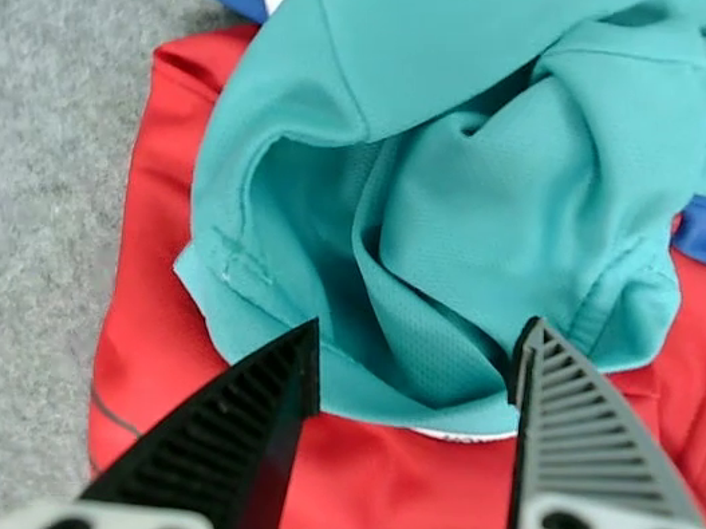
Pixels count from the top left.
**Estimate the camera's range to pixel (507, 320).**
15 centimeters.

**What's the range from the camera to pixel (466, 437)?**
15 centimeters.

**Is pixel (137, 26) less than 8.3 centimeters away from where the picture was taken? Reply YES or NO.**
NO.

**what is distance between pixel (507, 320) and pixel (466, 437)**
3 centimeters.

